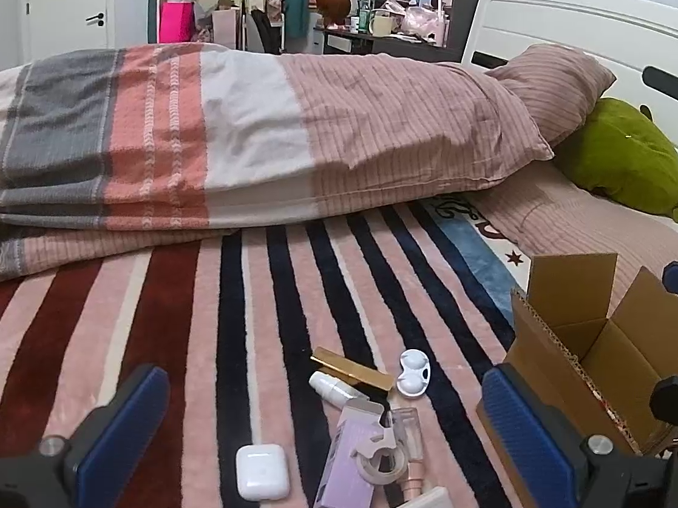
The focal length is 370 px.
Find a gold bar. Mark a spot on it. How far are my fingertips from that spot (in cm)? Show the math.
Where the fingertips would meet: pixel (325, 354), depth ≈ 13.1 cm
Gold bar: pixel (352, 369), depth ≈ 36.5 cm
Forward = object depth − fingertip depth = 36.5 − 13.1 = 23.4 cm
Right of the fingertips ≈ 2.8 cm
Down from the fingertips ≈ 7.8 cm
Straight-line distance = √(forward² + right² + down²) = √(23.4² + 2.8² + 7.8²) = 24.8 cm
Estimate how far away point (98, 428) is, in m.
0.072
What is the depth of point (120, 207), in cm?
48.1
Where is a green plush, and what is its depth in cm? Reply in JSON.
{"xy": [626, 163], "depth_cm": 54.8}
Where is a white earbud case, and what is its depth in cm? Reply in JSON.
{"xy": [263, 472], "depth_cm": 26.7}
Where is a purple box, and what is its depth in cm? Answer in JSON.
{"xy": [346, 466], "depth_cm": 26.6}
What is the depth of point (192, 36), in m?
2.140
